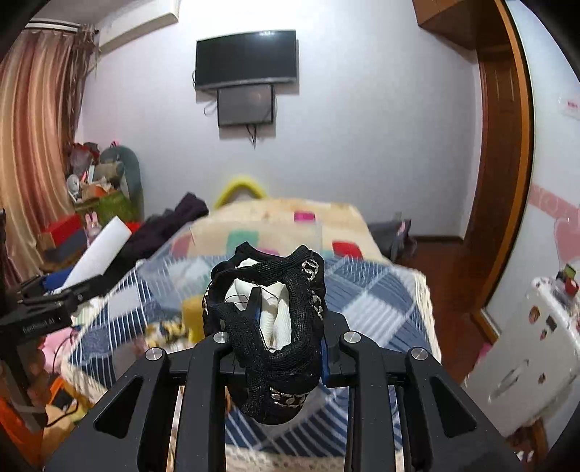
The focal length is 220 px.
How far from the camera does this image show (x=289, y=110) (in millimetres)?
1392

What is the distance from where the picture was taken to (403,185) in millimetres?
1624

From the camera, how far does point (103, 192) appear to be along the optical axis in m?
1.21

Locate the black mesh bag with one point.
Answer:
(279, 327)

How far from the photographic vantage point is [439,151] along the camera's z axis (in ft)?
4.80

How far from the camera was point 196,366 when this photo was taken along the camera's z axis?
6.2cm

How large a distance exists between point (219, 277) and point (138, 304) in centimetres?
32.5

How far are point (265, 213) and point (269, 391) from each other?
822 millimetres

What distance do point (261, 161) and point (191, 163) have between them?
544 millimetres

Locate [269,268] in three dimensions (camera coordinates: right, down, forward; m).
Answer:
(-0.007, 0.014, 0.112)

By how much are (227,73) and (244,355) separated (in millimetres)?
1678

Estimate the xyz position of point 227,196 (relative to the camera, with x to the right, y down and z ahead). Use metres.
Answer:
(-0.436, -0.343, 1.663)

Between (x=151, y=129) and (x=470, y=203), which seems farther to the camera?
(x=470, y=203)

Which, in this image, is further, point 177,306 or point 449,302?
point 449,302

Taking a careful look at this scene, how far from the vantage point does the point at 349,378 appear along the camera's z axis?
6.5 centimetres

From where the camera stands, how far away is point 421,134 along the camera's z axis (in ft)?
4.64

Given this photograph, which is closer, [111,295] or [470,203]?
[111,295]

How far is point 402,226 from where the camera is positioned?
1.52 metres
